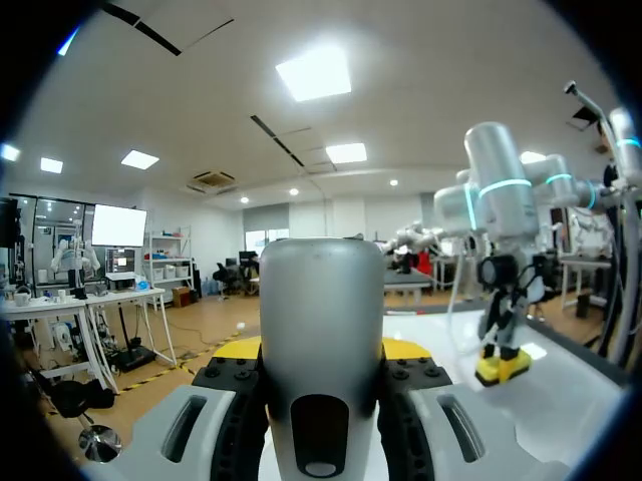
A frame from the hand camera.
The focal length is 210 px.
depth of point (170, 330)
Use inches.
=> It's about 86.9 inches away.
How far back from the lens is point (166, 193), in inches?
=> 146.7 inches or so.
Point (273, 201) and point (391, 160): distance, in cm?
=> It's about 316.0 centimetres.
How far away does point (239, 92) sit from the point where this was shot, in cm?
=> Roughly 161.2 centimetres.
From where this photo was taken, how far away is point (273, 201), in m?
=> 5.318 metres, roughly.
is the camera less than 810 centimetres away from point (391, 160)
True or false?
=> True.
